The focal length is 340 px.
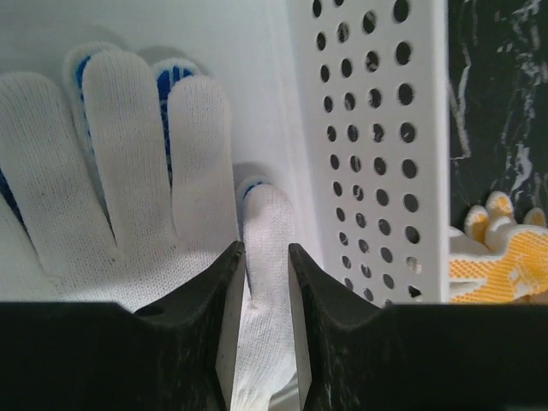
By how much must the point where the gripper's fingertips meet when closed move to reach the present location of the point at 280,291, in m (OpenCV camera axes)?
(0.007, 0.024, 0.023)

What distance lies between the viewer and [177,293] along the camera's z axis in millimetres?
88

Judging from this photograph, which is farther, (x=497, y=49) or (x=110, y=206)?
(x=497, y=49)

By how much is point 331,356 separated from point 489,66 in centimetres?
29.4

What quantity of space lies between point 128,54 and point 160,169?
0.05 metres

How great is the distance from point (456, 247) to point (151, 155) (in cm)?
23.0

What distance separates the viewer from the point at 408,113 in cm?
13.1

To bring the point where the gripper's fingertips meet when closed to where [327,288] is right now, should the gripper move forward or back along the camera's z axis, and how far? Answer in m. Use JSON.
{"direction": "back", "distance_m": 0.058}

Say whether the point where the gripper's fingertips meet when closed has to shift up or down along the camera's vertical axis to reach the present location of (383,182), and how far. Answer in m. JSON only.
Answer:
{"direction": "up", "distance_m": 0.030}

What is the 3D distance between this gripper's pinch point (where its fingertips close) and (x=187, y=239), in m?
0.04

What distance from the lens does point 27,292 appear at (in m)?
0.13

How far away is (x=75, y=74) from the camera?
13.0cm

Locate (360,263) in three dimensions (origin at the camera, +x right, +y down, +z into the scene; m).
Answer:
(0.051, 0.030, 0.184)

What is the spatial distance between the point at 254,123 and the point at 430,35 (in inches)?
3.50

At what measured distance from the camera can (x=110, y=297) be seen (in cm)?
13.9

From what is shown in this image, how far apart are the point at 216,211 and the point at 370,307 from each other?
3.63 inches

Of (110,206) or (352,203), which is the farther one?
(352,203)

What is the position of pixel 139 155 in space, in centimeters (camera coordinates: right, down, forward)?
(-5.4, -2.2, 14.1)

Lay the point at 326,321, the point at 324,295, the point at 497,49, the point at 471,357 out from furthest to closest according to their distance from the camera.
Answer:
the point at 497,49
the point at 324,295
the point at 326,321
the point at 471,357

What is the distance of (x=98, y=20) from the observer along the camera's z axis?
0.447ft

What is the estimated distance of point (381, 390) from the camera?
0.04 metres

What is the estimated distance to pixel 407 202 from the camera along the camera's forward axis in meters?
0.14

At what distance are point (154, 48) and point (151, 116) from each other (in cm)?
3.2

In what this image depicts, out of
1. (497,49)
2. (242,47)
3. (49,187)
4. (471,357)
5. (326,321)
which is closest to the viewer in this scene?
(471,357)

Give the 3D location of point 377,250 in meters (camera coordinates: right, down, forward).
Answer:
(0.056, 0.021, 0.170)

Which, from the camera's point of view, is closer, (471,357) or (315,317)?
(471,357)

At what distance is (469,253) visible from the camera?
252mm
